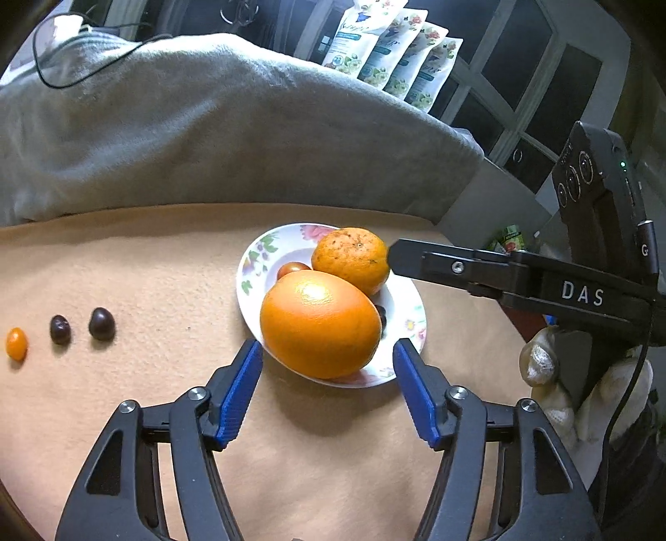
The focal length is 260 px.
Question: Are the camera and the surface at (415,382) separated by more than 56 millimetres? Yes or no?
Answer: Yes

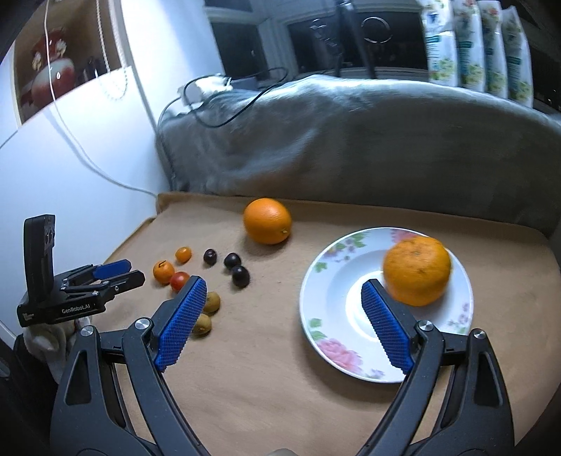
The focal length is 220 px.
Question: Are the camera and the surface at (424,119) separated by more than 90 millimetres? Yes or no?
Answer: Yes

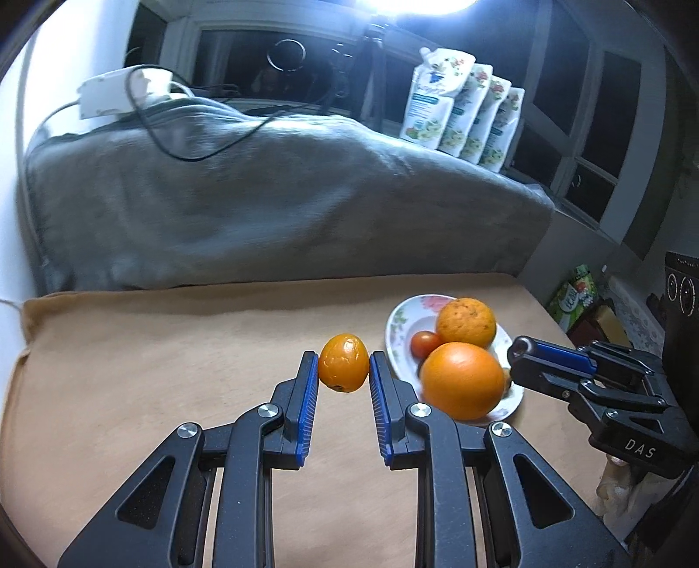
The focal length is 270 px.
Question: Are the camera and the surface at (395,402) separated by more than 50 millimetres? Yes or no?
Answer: Yes

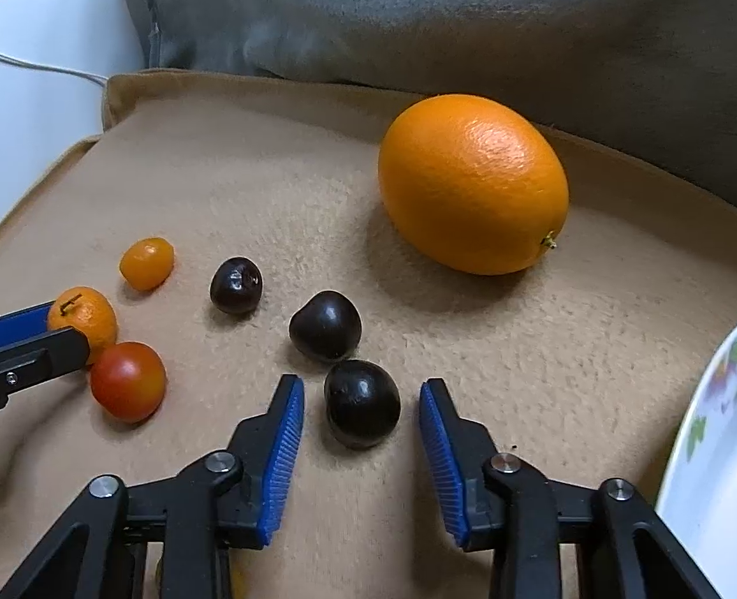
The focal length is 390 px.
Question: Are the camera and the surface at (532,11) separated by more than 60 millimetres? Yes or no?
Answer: Yes

